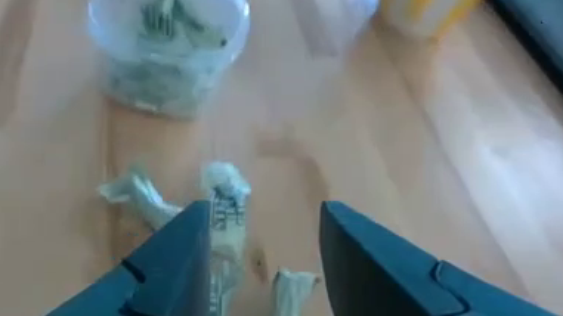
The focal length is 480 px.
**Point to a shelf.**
Not visible

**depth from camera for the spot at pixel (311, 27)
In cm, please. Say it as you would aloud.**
Thirty-nine centimetres

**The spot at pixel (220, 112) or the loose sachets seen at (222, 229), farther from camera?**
The spot at pixel (220, 112)

